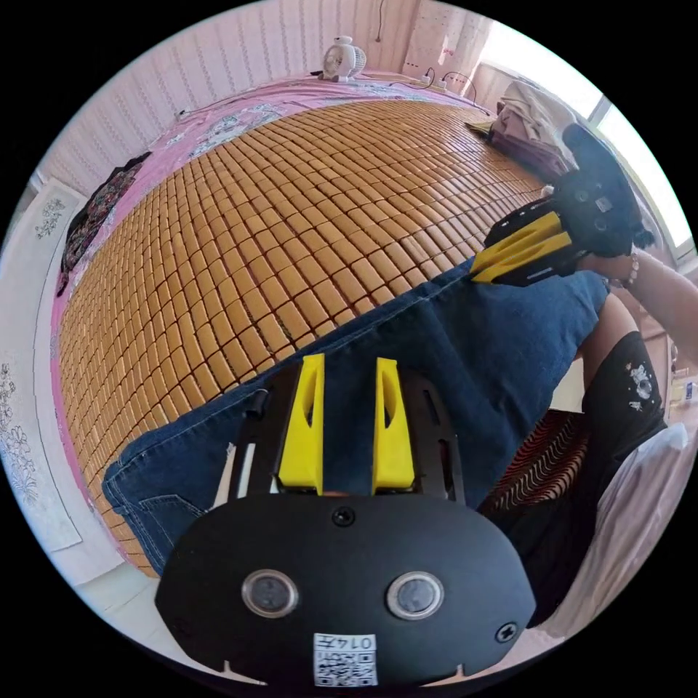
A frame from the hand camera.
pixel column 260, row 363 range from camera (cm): 22.0
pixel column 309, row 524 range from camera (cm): 4.3
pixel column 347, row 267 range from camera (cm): 24.2
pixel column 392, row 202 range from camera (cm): 26.7
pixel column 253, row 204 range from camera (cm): 26.4
